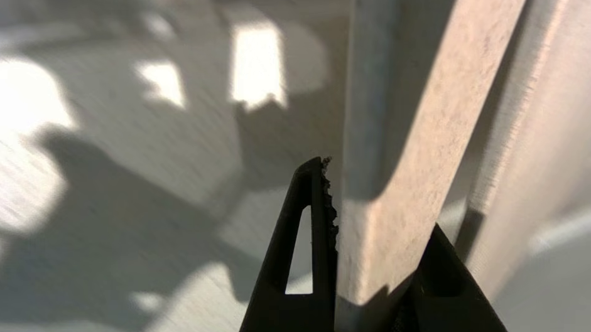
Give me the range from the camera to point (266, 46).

roughly 18.2 centimeters

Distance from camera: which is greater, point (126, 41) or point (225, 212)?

point (225, 212)

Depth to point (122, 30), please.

roughly 16.3 centimeters

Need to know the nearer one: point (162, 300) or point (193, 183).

point (193, 183)

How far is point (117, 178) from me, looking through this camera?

roughly 19.2 centimeters

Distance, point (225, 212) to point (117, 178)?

roughly 5.8 centimeters

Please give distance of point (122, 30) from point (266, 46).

roughly 5.9 centimeters

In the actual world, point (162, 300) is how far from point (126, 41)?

roughly 15.2 centimeters

